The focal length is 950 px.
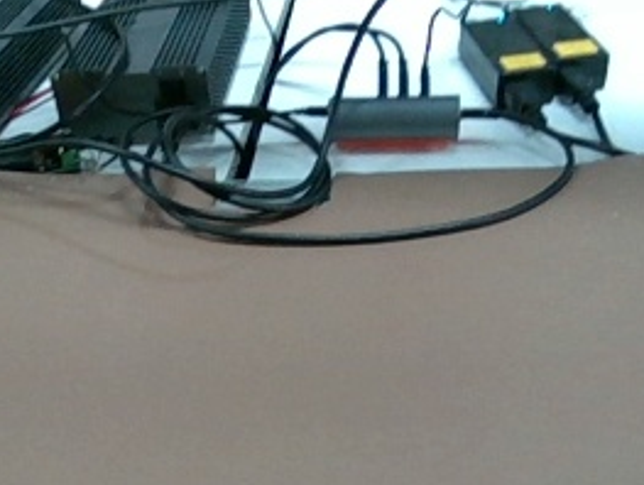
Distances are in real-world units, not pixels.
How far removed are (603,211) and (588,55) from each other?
19.4cm

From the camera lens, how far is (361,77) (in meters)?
0.758

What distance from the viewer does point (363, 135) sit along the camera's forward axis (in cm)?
70.0

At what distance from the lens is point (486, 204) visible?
0.629m

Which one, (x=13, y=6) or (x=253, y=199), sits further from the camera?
(x=13, y=6)

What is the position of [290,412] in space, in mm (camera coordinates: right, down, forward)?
(-16, 86, 474)

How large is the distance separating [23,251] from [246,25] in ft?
1.086

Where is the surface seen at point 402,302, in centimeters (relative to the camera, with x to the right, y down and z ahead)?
(4.5, 3.5, 54.6)

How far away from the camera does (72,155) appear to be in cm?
70.6

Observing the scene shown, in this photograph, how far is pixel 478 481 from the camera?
43.0 cm

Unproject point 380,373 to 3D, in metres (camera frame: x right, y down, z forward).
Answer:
(0.030, 0.069, 0.497)

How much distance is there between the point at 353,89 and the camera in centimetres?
74.6

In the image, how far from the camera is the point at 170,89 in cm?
71.7

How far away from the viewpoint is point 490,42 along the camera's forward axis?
795mm

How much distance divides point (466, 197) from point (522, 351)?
160 mm

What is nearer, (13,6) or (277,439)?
(277,439)

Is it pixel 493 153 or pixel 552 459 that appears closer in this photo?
pixel 552 459

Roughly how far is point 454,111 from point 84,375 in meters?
0.336

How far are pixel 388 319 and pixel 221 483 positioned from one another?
147 mm

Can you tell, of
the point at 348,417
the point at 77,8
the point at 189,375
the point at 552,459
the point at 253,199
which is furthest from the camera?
the point at 77,8

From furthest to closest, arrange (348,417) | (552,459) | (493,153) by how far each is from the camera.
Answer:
(493,153), (348,417), (552,459)

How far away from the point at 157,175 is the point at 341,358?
0.787 ft

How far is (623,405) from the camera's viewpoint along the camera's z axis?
46.8 centimetres
